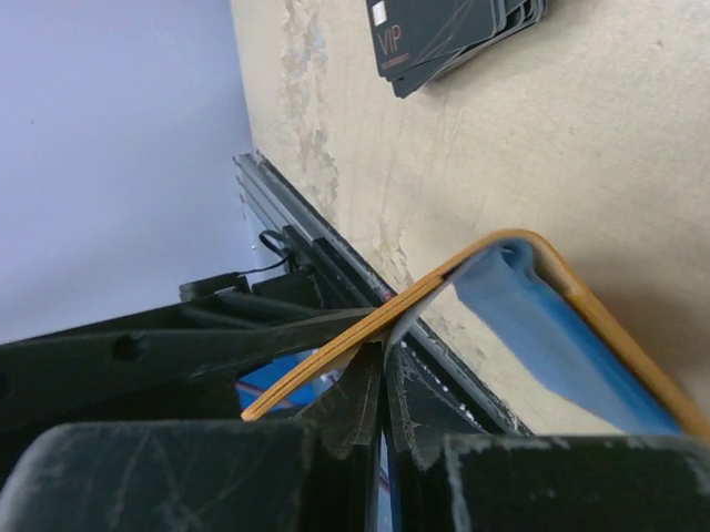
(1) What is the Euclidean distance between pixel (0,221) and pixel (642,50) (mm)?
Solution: approx. 665 mm
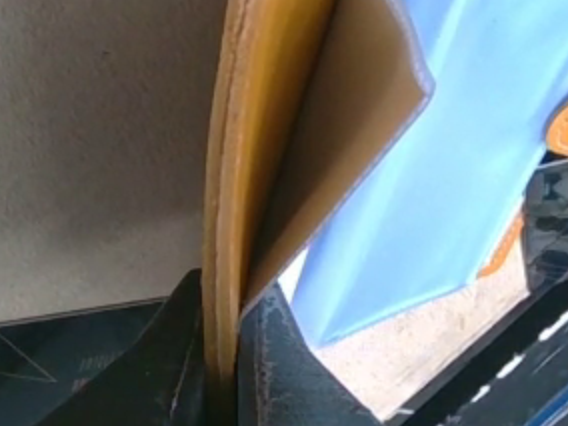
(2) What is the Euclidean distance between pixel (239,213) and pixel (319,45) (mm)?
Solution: approx. 39 mm
